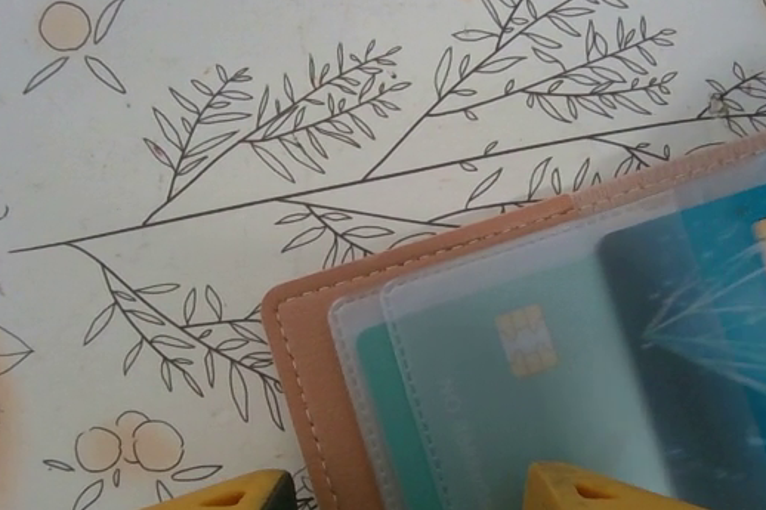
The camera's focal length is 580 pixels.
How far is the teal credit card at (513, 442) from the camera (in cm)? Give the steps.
Actual size ~ 4.2 cm
Edges: (400, 479), (643, 401)
Apparent size = sqrt((643 - 400)**2 + (479 - 401)**2) = 255 px
Depth = focal length * actual size / apparent size = 580 * 4.2 / 255 = 9.6 cm
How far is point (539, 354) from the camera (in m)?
0.10
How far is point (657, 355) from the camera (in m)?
0.09
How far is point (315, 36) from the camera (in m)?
0.11
